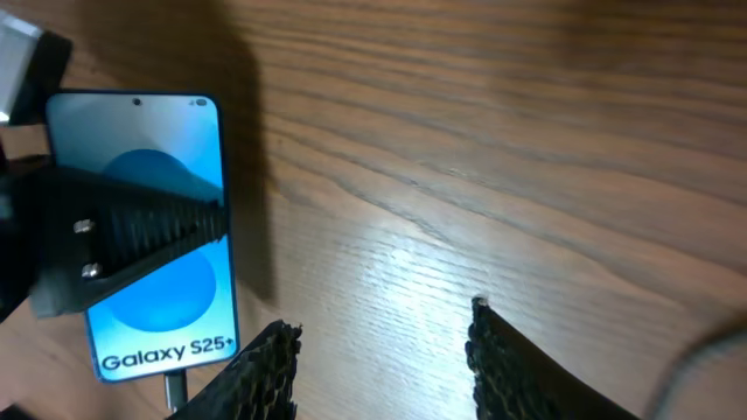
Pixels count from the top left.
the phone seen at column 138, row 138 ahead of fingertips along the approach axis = 105 mm
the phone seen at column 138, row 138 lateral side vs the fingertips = left
